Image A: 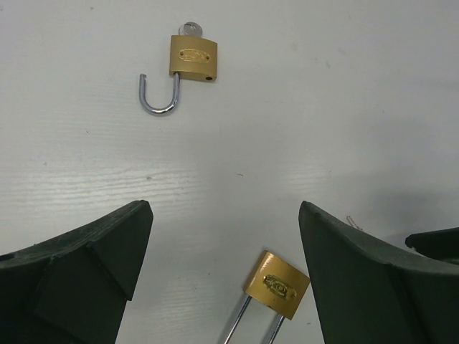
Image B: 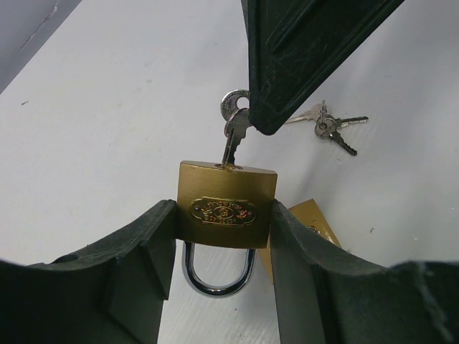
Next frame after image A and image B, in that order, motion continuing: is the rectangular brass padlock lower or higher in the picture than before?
Lower.

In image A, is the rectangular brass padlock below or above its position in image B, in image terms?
Above.

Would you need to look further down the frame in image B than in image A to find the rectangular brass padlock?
Yes.

